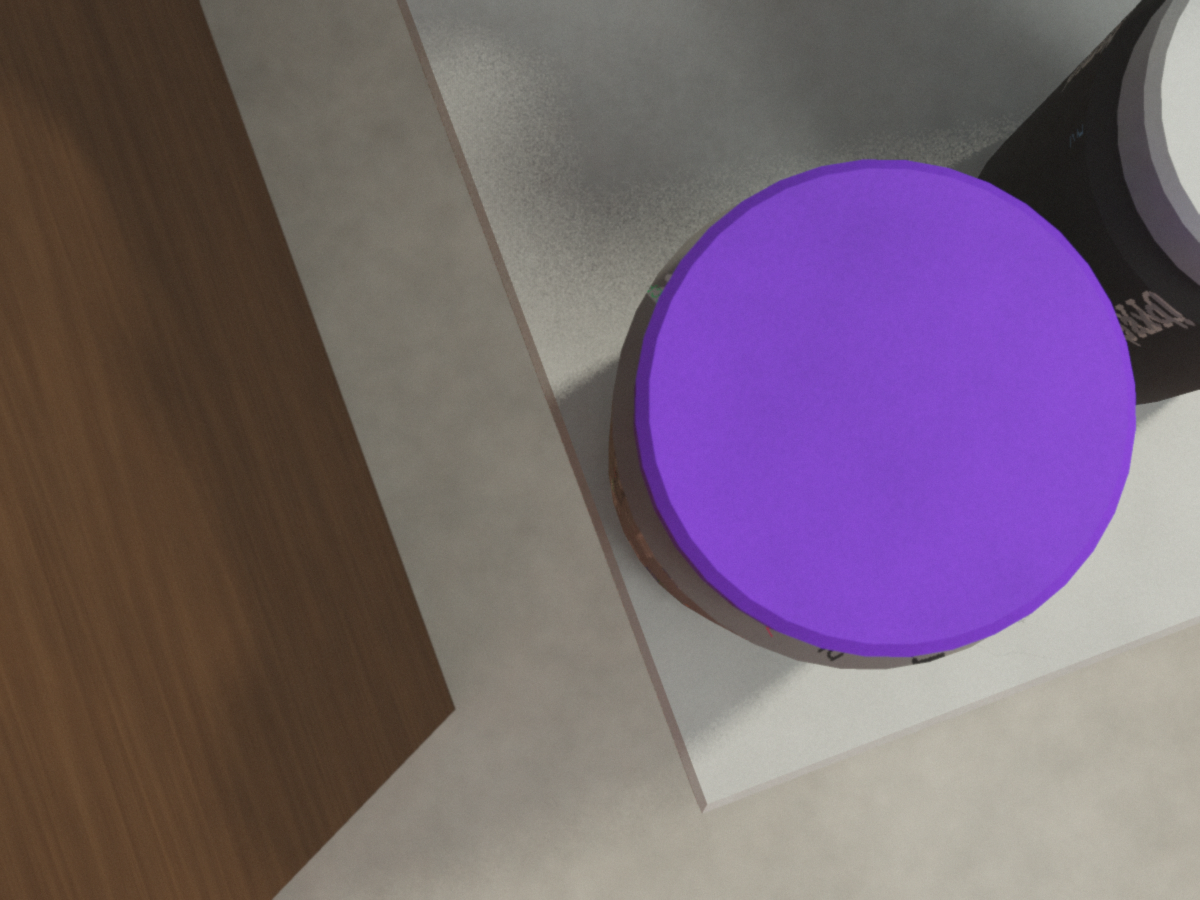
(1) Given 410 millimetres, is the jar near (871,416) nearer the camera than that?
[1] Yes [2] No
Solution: 1
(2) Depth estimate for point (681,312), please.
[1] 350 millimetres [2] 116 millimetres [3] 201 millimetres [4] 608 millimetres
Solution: 3
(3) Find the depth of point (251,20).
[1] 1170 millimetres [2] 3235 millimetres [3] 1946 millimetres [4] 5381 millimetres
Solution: 1
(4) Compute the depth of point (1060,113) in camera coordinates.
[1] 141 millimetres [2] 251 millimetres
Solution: 2
